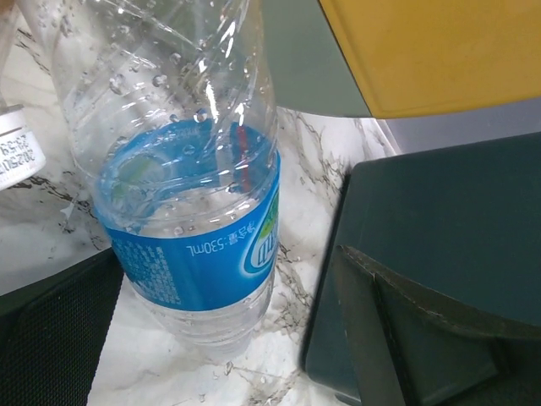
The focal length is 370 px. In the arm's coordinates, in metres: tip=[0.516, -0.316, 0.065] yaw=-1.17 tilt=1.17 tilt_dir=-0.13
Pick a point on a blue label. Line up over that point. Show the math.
Blue label: pixel (194, 272)
Where the gripper would land: (226, 253)
Error right in the picture: about -0.034 m
Error up in the picture: about -0.003 m
Picture right, in the arm's axes = (cos(yaw), sin(yaw)) = (cos(-1.17), sin(-1.17)) = (0.390, -0.921)
Picture up, in the arm's axes = (-sin(yaw), cos(yaw)) = (0.921, 0.390)
Move = error right * picture right + error up * picture up = -0.034 * (0.390, -0.921) + (-0.003) * (0.921, 0.390) = (-0.016, 0.030) m
Goal = tip + move = (0.516, -0.316) + (-0.016, 0.030) = (0.500, -0.286) m
Distance to move = sqrt((-0.016)^2 + 0.030^2) = 0.034 m
Lined up already (within 0.02 m)? 0.034 >= 0.02, so no
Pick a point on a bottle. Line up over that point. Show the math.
Bottle: pixel (160, 71)
Where the gripper would land: (226, 253)
Error right in the picture: about -0.058 m
Error up in the picture: about 0.047 m
Picture right, in the arm's axes = (cos(yaw), sin(yaw)) = (cos(-1.17), sin(-1.17)) = (0.390, -0.921)
Picture up, in the arm's axes = (-sin(yaw), cos(yaw)) = (0.921, 0.390)
Move = error right * picture right + error up * picture up = -0.058 * (0.390, -0.921) + 0.047 * (0.921, 0.390) = (0.021, 0.072) m
Goal = tip + move = (0.516, -0.316) + (0.021, 0.072) = (0.537, -0.244) m
Distance to move = sqrt(0.021^2 + 0.072^2) = 0.075 m
Lined up already (within 0.02 m)? 0.075 >= 0.02, so no
